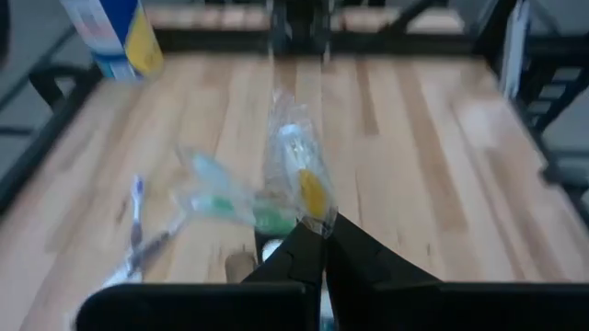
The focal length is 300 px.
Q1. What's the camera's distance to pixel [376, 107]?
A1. It's about 19.5 inches away.

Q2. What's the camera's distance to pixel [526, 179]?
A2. It's about 15.9 inches away.

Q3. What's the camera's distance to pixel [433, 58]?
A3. It's about 22.8 inches away.

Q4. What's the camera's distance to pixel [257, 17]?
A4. It's about 26.5 inches away.

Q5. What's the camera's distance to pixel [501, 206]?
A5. It's about 14.9 inches away.

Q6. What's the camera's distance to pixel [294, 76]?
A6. It's about 21.5 inches away.

